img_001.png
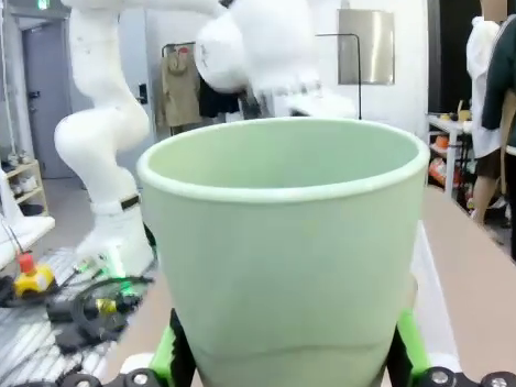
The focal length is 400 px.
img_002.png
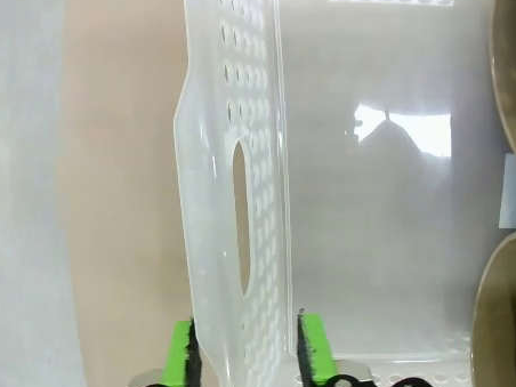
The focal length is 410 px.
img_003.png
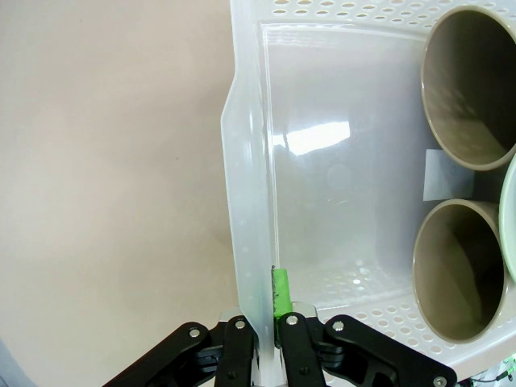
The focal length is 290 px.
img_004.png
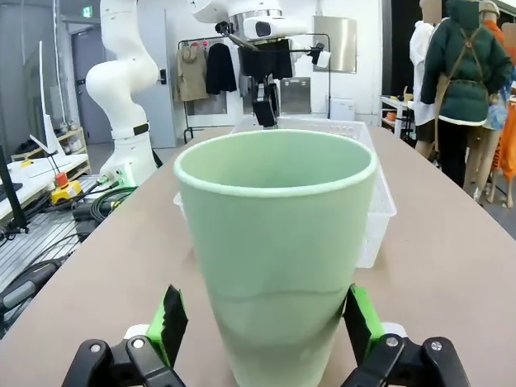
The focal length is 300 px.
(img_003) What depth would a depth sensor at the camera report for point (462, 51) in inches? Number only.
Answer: 4.8
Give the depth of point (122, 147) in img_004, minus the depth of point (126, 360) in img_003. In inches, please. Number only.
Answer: 21.5
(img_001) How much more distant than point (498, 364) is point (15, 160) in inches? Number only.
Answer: 101.6
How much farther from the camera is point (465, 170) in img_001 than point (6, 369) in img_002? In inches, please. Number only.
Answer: 70.4
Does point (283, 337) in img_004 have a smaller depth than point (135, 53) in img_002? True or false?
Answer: true
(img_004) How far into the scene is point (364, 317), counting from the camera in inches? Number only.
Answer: 4.1
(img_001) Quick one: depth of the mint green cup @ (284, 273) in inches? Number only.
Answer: 3.0
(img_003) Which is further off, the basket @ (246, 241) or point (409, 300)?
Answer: point (409, 300)
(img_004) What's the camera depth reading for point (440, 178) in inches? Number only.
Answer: 19.5
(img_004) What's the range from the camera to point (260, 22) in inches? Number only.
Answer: 14.8
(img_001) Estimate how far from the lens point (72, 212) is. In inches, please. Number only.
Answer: 140.4
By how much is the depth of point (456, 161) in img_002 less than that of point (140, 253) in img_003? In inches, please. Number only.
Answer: 2.0
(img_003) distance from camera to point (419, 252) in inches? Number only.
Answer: 6.5
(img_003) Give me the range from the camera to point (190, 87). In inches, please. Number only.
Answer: 7.2
